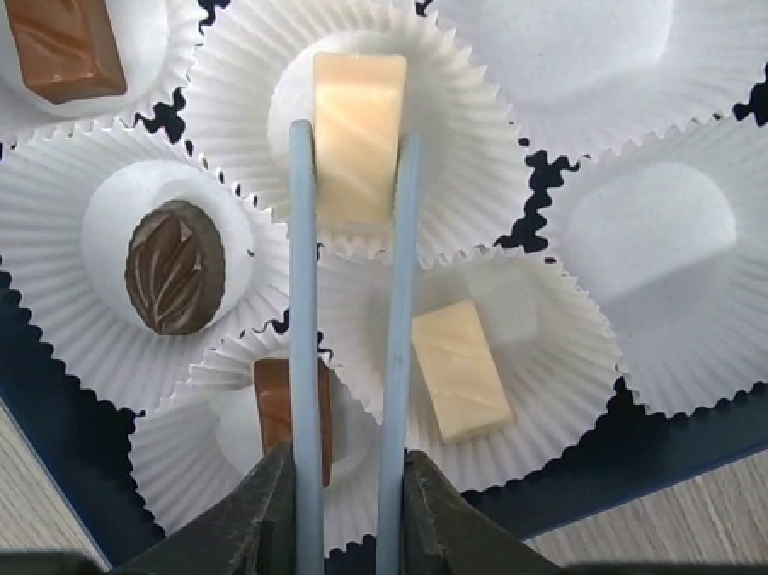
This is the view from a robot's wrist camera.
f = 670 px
> What's the physical length of the cream-white chocolate located at <452, 347>?
1.3 inches end to end.
> open gripper how much for the cream-white chocolate located at <452, 347>?
I'd estimate 0.7 inches.
> Tell me the distance between the cream-white chocolate located at <452, 347> and the brown bar located at <269, 373>.
2.0 inches or so.
